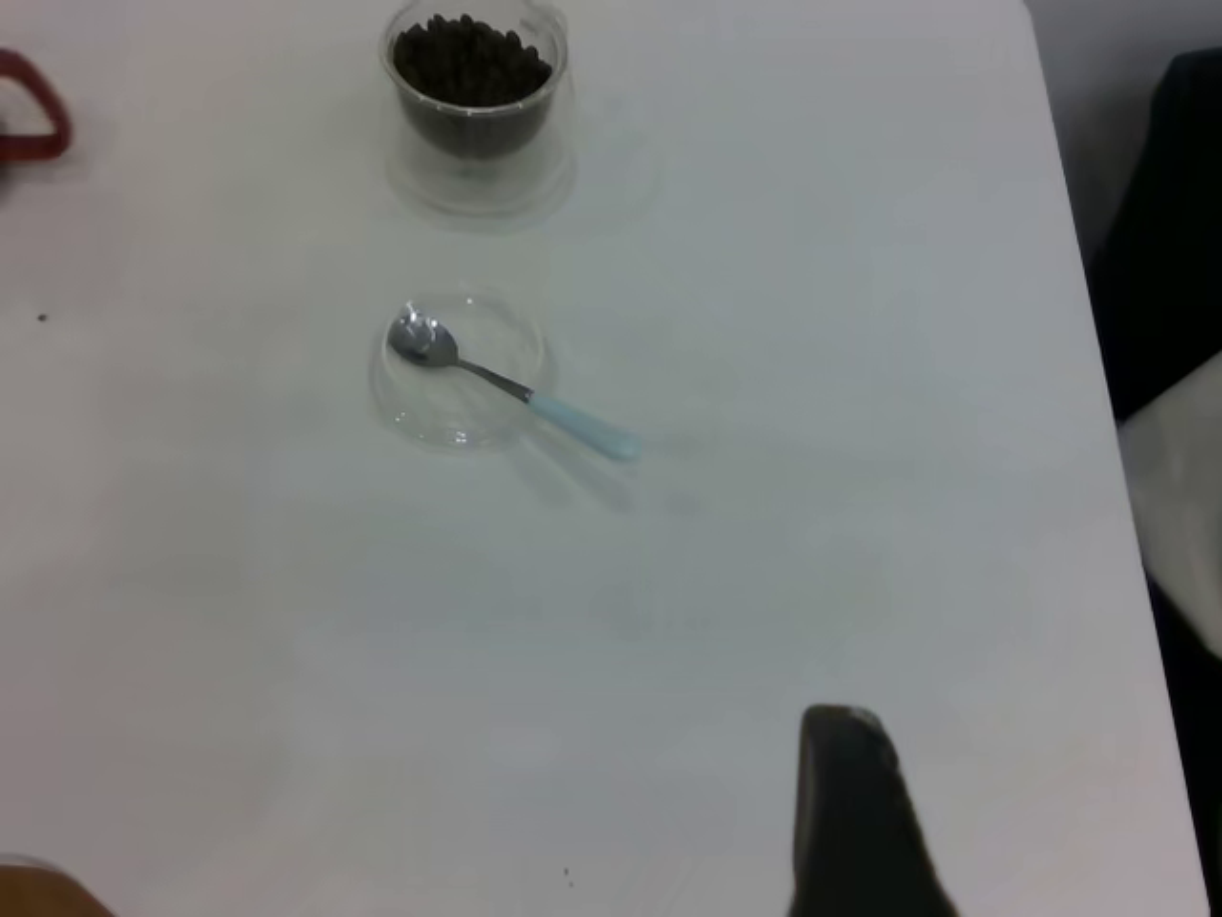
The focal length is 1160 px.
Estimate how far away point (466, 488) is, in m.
0.51
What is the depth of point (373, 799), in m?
0.44
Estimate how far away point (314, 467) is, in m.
0.51
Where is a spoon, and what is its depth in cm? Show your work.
Location: (417, 335)
Edge pixels: (391, 324), (641, 449)
Apparent size = sqrt((641 - 391)^2 + (449 - 324)^2) = 280 px
Real size ≈ 13.2 cm
Distance = focal length * real size / apparent size = 1160 * 13.2 / 280 = 54.7 cm
